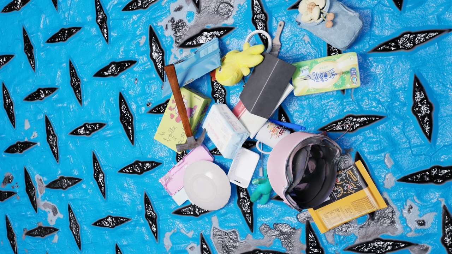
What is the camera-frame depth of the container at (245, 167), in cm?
111.1
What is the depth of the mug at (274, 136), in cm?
105.5
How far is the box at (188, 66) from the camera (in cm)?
108.9
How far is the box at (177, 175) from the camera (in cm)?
119.1
